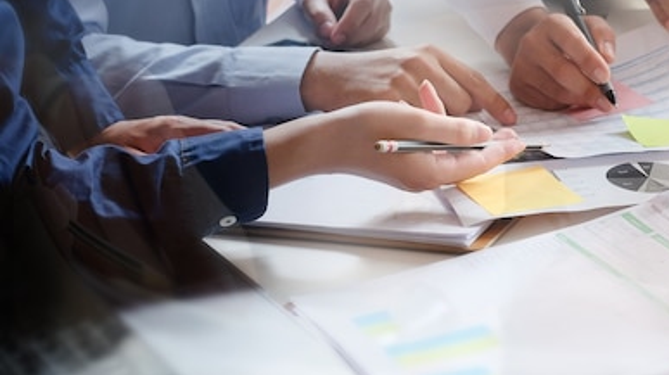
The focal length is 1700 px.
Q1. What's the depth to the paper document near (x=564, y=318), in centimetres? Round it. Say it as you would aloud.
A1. one hundred centimetres

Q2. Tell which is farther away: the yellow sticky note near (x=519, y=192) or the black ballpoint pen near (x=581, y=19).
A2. the black ballpoint pen

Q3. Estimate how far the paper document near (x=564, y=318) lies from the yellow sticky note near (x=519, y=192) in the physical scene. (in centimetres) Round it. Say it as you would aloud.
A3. sixteen centimetres

